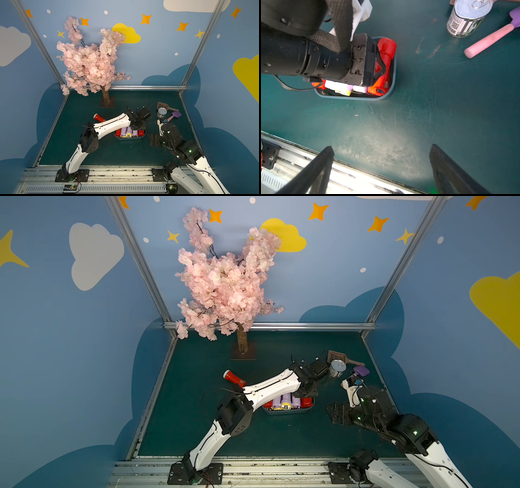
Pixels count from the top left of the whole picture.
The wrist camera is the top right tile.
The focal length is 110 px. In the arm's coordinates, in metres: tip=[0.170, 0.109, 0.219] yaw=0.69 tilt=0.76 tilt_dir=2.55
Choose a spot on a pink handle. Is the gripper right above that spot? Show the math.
Pink handle: at (491, 39)
Where the gripper would land: (399, 133)
Error right in the image ≈ 0.233 m
Error up in the image ≈ 0.207 m
Image right, in the arm's axes = (cos(yaw), sin(yaw)) = (cos(0.69), sin(0.69)) = (0.771, 0.637)
Image up, in the arm's axes = (-sin(yaw), cos(yaw)) = (-0.637, 0.771)
Move = error right × image right + error up × image up = 0.233 × (0.771, 0.637) + 0.207 × (-0.637, 0.771) = (0.048, 0.308) m
Target = tip + move = (0.170, 0.109) + (0.048, 0.308) = (0.218, 0.417) m
Length of the move = √(0.048² + 0.308²) = 0.312 m
Lined up (within 0.02 m)? 0.312 ≥ 0.02, so no
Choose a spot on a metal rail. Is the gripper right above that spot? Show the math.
Metal rail: at (289, 151)
Where the gripper would land: (399, 133)
Error right in the image ≈ -0.369 m
Error up in the image ≈ -0.064 m
Image right, in the arm's axes = (cos(yaw), sin(yaw)) = (cos(0.69), sin(0.69)) = (0.771, 0.637)
Image up, in the arm's axes = (-sin(yaw), cos(yaw)) = (-0.637, 0.771)
Move = error right × image right + error up × image up = -0.369 × (0.771, 0.637) + (-0.064) × (-0.637, 0.771) = (-0.244, -0.284) m
Target = tip + move = (0.170, 0.109) + (-0.244, -0.284) = (-0.074, -0.175) m
Length of the move = √((-0.244)² + (-0.284)²) = 0.374 m
Lined up (within 0.02 m)? 0.374 ≥ 0.02, so no
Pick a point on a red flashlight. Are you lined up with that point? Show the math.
Red flashlight: at (386, 48)
Where the gripper would land: (399, 133)
Error right in the image ≈ -0.012 m
Error up in the image ≈ 0.179 m
Image right, in the arm's axes = (cos(yaw), sin(yaw)) = (cos(0.69), sin(0.69)) = (0.771, 0.637)
Image up, in the arm's axes = (-sin(yaw), cos(yaw)) = (-0.637, 0.771)
Move = error right × image right + error up × image up = -0.012 × (0.771, 0.637) + 0.179 × (-0.637, 0.771) = (-0.123, 0.130) m
Target = tip + move = (0.170, 0.109) + (-0.123, 0.130) = (0.047, 0.239) m
Length of the move = √((-0.123)² + 0.130²) = 0.179 m
Lined up (within 0.02 m)? 0.179 ≥ 0.02, so no
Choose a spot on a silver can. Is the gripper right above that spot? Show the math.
Silver can: at (466, 18)
Where the gripper would land: (399, 133)
Error right in the image ≈ 0.171 m
Error up in the image ≈ 0.245 m
Image right, in the arm's axes = (cos(yaw), sin(yaw)) = (cos(0.69), sin(0.69)) = (0.771, 0.637)
Image up, in the arm's axes = (-sin(yaw), cos(yaw)) = (-0.637, 0.771)
Move = error right × image right + error up × image up = 0.171 × (0.771, 0.637) + 0.245 × (-0.637, 0.771) = (-0.024, 0.298) m
Target = tip + move = (0.170, 0.109) + (-0.024, 0.298) = (0.146, 0.407) m
Length of the move = √((-0.024)² + 0.298²) = 0.299 m
Lined up (within 0.02 m)? 0.299 ≥ 0.02, so no
